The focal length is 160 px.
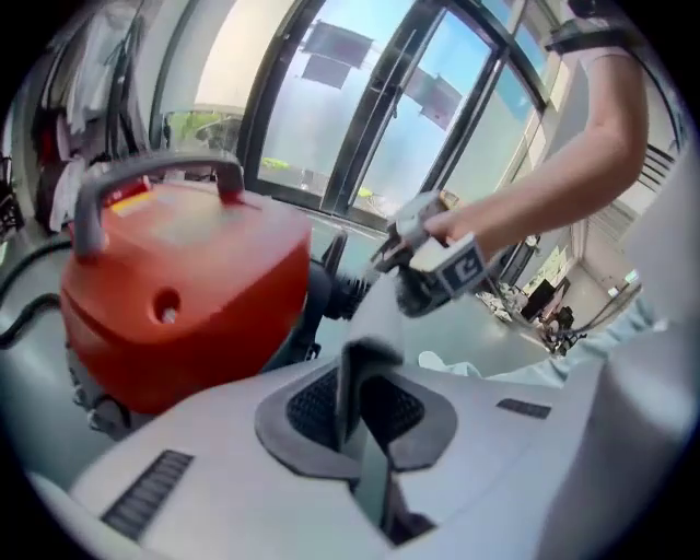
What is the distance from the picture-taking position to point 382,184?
1.300 m

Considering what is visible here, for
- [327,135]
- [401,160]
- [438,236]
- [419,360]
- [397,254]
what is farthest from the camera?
[401,160]

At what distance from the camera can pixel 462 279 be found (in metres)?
0.154

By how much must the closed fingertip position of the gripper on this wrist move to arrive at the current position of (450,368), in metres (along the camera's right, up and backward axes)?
(0.342, -0.262, -0.375)

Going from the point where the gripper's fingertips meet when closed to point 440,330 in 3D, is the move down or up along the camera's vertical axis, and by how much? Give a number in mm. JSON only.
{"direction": "down", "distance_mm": 214}

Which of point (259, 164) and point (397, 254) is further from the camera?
point (259, 164)

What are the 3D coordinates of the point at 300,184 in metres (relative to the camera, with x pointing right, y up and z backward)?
(-0.401, 0.762, -1.204)

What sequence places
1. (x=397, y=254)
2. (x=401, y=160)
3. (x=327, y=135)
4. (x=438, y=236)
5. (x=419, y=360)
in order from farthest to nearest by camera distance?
(x=401, y=160) → (x=327, y=135) → (x=419, y=360) → (x=397, y=254) → (x=438, y=236)

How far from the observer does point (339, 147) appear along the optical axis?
1059mm

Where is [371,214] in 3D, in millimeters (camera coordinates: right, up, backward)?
(197, 581, -1451)

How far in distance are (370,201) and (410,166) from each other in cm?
47.1

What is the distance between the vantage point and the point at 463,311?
101.7cm

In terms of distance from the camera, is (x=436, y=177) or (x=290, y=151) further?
(x=436, y=177)

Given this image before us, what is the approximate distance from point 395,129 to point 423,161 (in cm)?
37.0

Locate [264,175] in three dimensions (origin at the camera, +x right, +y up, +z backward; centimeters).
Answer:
(-68.0, 81.7, -110.4)

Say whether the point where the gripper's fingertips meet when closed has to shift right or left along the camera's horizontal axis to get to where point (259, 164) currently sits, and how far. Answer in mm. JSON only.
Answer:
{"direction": "left", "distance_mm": 701}

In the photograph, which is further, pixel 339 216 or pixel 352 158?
pixel 339 216

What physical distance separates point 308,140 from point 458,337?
1.628m

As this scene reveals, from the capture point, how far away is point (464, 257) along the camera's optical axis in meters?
0.141

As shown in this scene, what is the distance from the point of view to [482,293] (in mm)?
1405

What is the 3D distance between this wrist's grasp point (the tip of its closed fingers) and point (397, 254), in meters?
0.150

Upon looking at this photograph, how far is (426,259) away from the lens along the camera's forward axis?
16.9cm

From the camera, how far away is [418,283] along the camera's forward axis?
21.4 cm

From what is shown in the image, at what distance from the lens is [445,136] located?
1.034 meters

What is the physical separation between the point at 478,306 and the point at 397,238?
1443 millimetres

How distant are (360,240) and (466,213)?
44.75 inches

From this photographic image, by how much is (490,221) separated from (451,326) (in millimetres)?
873
